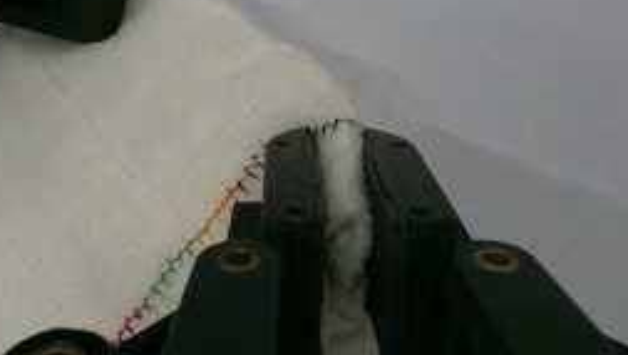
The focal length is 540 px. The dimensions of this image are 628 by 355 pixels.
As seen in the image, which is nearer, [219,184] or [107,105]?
[219,184]

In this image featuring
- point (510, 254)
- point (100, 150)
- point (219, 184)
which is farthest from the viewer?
point (100, 150)

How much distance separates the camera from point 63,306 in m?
0.102

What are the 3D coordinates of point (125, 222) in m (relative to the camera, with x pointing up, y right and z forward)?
(-0.009, -0.038, 0.106)

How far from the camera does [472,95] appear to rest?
0.404ft

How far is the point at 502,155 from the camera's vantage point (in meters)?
0.116

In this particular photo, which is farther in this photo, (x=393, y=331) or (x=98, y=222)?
(x=98, y=222)

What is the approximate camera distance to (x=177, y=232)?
3.91 inches

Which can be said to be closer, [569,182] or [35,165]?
[569,182]

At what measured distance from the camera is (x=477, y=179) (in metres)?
0.115

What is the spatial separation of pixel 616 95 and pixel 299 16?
0.080 metres

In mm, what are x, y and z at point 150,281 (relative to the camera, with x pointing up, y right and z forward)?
(-19, -30, 97)

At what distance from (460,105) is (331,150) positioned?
0.145 ft

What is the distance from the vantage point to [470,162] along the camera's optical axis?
0.383 ft

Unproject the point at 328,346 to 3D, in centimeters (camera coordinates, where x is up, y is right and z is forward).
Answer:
(-2.6, 0.2, 8.7)

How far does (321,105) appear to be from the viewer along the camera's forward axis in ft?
0.324

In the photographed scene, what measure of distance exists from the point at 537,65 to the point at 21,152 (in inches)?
5.11

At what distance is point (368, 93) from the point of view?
0.131 meters

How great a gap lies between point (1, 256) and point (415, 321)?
9.5 cm

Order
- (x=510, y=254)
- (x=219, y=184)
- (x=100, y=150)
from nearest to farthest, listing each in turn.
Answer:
1. (x=510, y=254)
2. (x=219, y=184)
3. (x=100, y=150)

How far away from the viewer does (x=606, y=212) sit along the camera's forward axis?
10.6 cm

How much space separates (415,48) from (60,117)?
9.3 centimetres

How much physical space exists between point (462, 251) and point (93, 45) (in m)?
0.119
